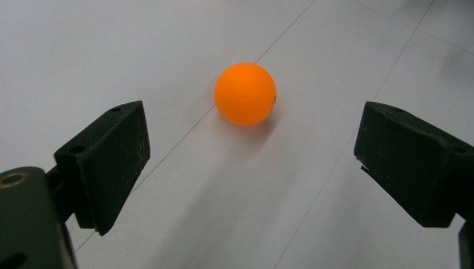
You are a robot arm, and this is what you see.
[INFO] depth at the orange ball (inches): 5.5
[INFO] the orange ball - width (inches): 1.4
